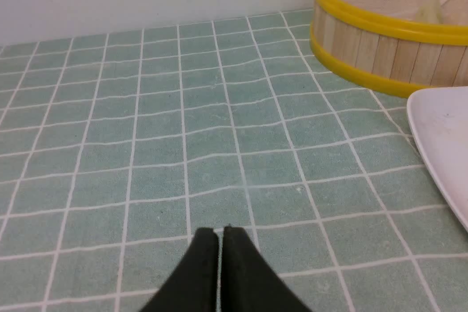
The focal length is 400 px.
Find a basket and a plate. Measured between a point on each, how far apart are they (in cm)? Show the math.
Basket: at (398, 55), depth ~ 36.6 cm
Plate: at (449, 111), depth ~ 34.6 cm
Difference across the image ~ 6.3 cm
Depth difference = 36.6 - 34.6 = 2.0 cm
Distance = sqrt(difference across the image**2 + depth difference**2) = sqrt(6.3**2 + 2.0**2) = 6.6 cm
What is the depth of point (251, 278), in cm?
8.6
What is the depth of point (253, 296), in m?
0.08
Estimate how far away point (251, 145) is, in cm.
35.5
